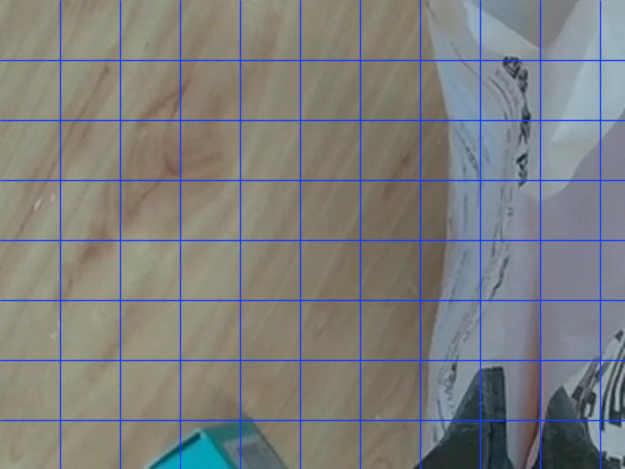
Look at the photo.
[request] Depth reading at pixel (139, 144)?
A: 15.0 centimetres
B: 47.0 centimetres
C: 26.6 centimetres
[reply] B
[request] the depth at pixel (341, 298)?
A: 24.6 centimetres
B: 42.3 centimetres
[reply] B
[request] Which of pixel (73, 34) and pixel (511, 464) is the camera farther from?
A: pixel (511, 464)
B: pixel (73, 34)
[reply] B
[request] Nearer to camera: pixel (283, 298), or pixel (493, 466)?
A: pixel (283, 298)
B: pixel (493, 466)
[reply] B
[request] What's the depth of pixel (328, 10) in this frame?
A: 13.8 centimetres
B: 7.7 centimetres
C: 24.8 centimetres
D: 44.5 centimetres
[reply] D
